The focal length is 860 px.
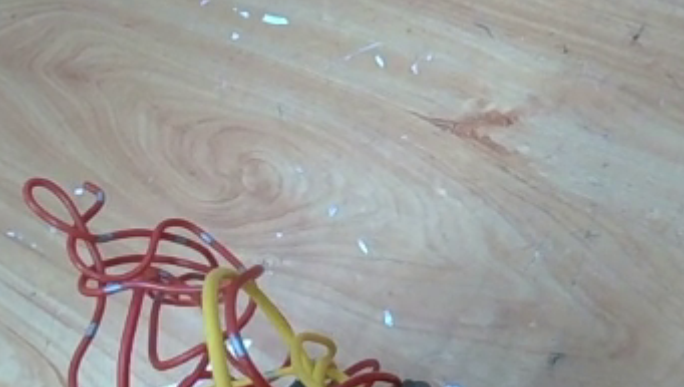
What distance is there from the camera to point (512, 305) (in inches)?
8.26

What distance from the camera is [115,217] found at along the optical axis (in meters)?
0.26

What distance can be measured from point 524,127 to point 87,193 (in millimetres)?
133

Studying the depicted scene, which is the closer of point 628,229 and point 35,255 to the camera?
point 628,229

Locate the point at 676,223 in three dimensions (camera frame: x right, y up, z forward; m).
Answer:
(0.081, -0.007, 0.203)

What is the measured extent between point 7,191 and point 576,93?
17.7 centimetres

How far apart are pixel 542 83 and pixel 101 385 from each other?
147mm

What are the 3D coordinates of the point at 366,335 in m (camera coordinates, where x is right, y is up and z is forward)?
(0.006, -0.037, 0.220)

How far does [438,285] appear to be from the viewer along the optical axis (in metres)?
0.22

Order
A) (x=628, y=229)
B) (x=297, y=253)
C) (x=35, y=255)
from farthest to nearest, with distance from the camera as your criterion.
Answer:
(x=35, y=255)
(x=297, y=253)
(x=628, y=229)

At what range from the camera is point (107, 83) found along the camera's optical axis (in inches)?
11.07

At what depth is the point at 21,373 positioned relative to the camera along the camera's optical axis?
0.25 m

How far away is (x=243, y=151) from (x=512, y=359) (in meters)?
0.10

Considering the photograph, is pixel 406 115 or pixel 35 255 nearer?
pixel 406 115

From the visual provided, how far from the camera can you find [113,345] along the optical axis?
24.6 centimetres

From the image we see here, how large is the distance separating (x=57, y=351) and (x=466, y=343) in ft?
0.40

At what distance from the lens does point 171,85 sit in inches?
10.71

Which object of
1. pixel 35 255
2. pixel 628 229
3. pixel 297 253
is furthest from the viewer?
pixel 35 255

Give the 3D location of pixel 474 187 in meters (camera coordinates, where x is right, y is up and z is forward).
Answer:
(0.035, 0.001, 0.225)

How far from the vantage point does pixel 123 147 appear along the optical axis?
270 millimetres

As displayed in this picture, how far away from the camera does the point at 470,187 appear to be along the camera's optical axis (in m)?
0.23

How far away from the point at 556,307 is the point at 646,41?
0.242 feet

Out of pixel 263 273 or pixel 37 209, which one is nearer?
pixel 263 273
